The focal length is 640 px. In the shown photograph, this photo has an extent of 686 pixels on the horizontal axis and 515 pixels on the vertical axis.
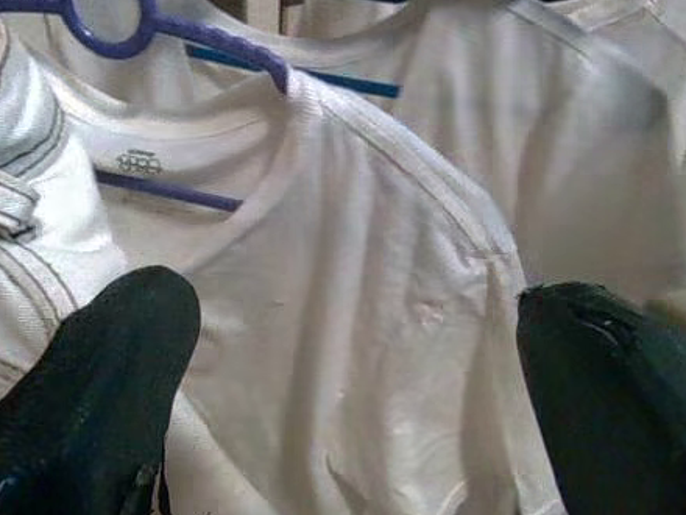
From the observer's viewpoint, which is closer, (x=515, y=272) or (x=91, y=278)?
(x=91, y=278)

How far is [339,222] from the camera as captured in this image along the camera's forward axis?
27.7cm

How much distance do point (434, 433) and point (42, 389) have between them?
302 millimetres

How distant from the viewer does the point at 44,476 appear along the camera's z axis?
0.194 ft

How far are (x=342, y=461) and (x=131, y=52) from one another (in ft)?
0.794

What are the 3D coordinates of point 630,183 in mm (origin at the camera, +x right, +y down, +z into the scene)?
(167, -43, 383)

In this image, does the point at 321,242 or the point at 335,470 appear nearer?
the point at 321,242

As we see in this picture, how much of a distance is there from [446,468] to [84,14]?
0.293 meters

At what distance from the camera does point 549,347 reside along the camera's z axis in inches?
3.68

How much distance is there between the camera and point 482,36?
341 mm

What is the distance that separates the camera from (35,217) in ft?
0.554

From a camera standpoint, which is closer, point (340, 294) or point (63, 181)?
point (63, 181)

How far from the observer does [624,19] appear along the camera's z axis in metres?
0.397

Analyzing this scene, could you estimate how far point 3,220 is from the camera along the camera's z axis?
160 mm

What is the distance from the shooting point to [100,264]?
17.9 centimetres

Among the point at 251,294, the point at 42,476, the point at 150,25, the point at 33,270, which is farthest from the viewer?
the point at 251,294

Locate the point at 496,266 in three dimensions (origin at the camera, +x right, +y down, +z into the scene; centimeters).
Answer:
(6.6, 0.4, 28.3)

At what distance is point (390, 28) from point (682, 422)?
318mm

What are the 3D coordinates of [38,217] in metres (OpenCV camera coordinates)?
(-0.084, -0.011, 0.170)

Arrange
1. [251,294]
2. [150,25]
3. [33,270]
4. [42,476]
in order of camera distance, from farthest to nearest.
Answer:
[251,294], [150,25], [33,270], [42,476]

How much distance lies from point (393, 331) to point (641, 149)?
18.4cm

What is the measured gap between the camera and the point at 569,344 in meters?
0.088
